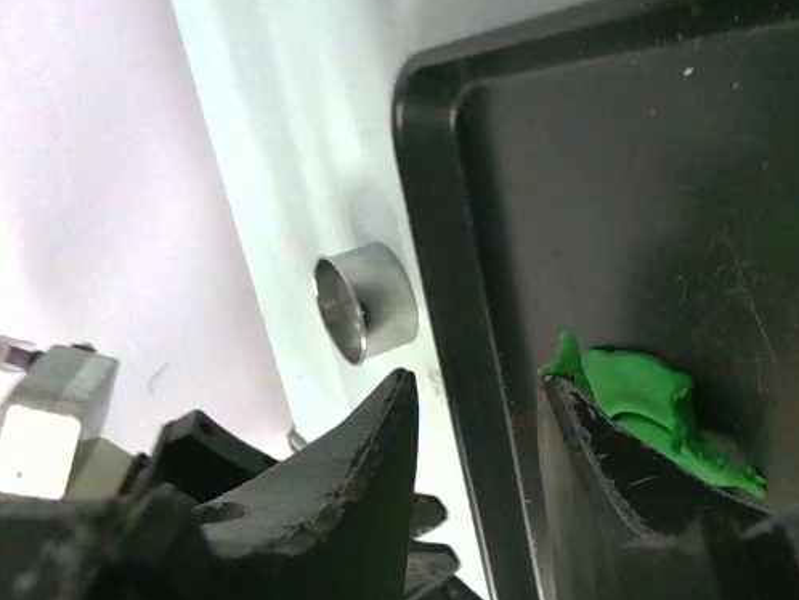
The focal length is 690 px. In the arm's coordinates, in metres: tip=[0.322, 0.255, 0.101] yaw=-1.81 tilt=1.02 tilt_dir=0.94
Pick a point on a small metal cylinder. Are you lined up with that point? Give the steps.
Small metal cylinder: at (361, 286)
Spot straight below the gripper: (762, 262)
Offset right in the image ≈ -0.216 m
Offset up in the image ≈ -0.102 m
Image right, in the arm's axes = (cos(yaw), sin(yaw)) = (cos(-1.81), sin(-1.81)) = (-0.237, -0.972)
Image up, in the arm's axes = (-sin(yaw), cos(yaw)) = (0.972, -0.237)
Move = offset right × image right + offset up × image up = -0.216 × (-0.237, -0.972) + (-0.102) × (0.972, -0.237) = (-0.048, 0.234) m
Target = tip + move = (0.322, 0.255) + (-0.048, 0.234) = (0.274, 0.489) m
Distance to move = √((-0.048)² + 0.234²) = 0.239 m
Lined up (within 0.02 m)? 0.239 ≥ 0.02, so no
